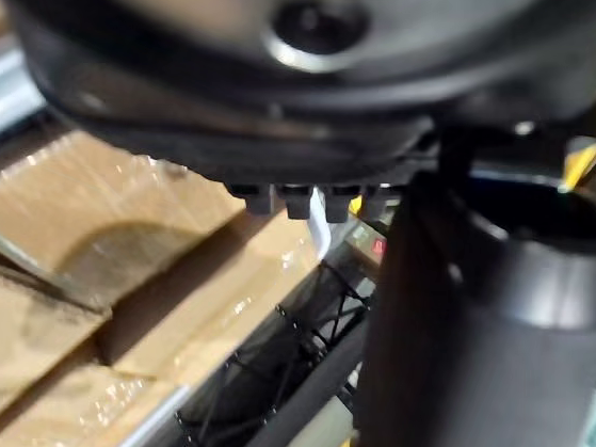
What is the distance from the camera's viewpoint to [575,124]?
0.049 m

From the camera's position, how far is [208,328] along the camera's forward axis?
378 mm

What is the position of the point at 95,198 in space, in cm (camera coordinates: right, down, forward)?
(-14.2, -1.7, 23.7)

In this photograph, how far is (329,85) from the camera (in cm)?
4.9

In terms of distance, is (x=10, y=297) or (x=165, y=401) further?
(x=165, y=401)

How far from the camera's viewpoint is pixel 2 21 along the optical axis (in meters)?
0.163

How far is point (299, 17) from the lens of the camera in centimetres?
4.4

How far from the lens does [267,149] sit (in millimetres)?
62

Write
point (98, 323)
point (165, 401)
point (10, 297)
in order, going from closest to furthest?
point (10, 297), point (98, 323), point (165, 401)

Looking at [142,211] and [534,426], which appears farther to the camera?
[142,211]

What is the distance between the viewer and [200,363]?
41.2cm

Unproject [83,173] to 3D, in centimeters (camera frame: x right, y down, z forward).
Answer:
(-13.9, -3.2, 22.2)

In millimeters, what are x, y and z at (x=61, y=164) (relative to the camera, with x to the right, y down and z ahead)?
(-145, -36, 210)

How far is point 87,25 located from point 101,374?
369mm

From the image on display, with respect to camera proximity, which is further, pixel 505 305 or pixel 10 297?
pixel 10 297

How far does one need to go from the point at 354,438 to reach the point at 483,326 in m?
0.047

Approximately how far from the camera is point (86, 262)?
0.260 metres

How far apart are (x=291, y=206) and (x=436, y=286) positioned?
80 millimetres

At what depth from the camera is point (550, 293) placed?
4.0 centimetres

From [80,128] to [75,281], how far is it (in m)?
0.247

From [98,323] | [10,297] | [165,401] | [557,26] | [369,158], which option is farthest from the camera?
[165,401]

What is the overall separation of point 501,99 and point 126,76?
5.8cm

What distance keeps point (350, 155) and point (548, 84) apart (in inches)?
1.28
